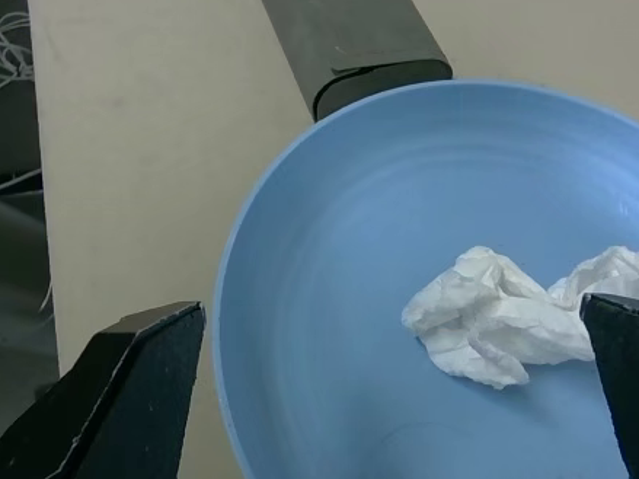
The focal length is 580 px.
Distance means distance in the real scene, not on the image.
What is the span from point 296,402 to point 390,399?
2.7cm

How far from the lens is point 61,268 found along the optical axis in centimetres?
19.0

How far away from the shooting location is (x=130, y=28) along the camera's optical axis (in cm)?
24.8

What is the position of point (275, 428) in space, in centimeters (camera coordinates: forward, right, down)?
(14.9, -1.1, 4.9)

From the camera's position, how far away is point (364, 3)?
235mm

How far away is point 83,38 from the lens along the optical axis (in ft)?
0.798

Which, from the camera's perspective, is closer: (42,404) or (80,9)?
(42,404)

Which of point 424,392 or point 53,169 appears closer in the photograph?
point 424,392

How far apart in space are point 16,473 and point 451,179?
17.5 cm

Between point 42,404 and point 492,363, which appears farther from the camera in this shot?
point 492,363

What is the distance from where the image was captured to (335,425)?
0.156 metres

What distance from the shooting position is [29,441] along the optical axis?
0.202ft

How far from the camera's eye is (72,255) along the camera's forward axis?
19.2 cm

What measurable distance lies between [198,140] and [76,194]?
0.048 meters

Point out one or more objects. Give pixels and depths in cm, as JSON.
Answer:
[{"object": "crumpled white tissue", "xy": [524, 316], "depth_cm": 15.6}]

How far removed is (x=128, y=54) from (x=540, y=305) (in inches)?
7.38

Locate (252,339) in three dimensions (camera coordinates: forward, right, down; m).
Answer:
(0.158, -0.018, 0.028)

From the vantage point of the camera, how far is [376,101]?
0.632 ft
